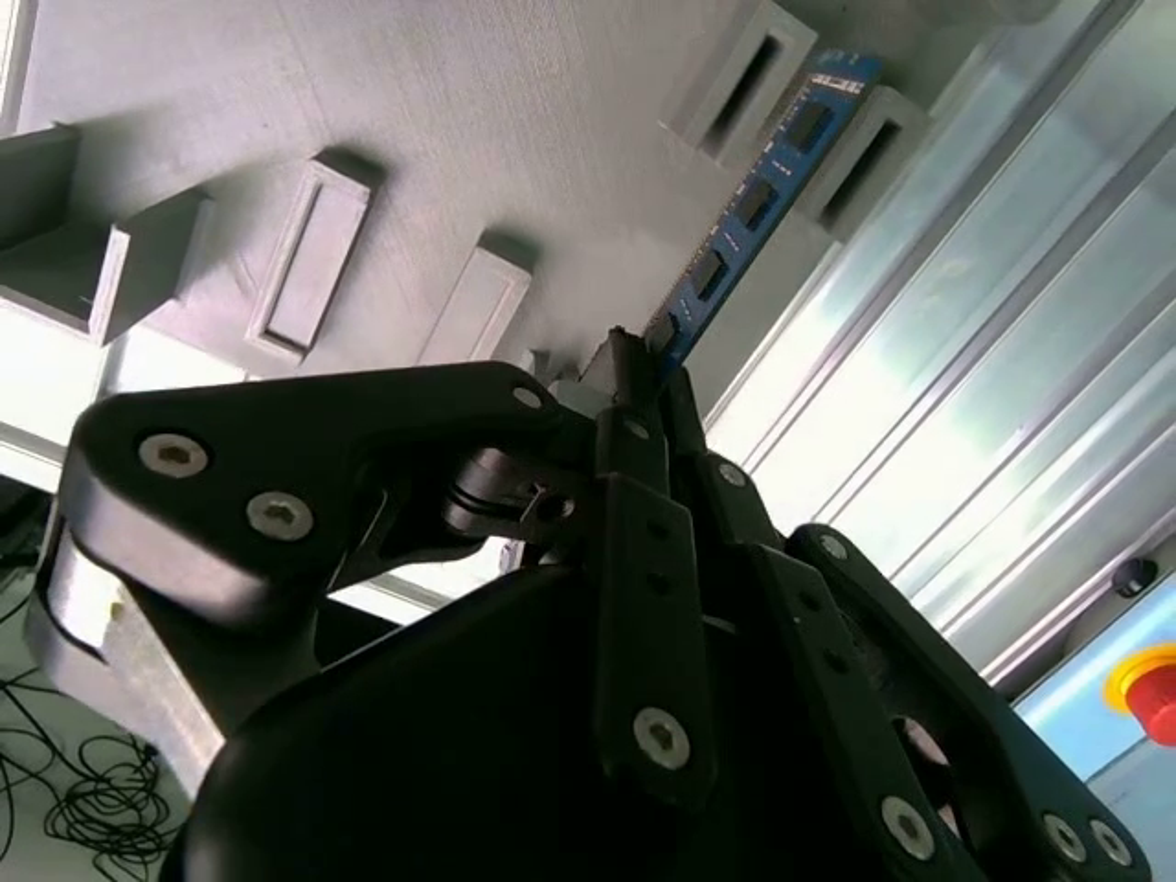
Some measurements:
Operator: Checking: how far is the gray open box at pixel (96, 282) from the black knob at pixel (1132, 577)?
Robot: 35 cm
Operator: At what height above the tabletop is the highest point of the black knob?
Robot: 2 cm
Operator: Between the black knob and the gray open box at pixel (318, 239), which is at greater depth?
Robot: the black knob
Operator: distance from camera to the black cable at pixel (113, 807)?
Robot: 146 cm
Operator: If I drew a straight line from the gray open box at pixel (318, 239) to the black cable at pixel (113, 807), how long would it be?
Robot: 175 cm
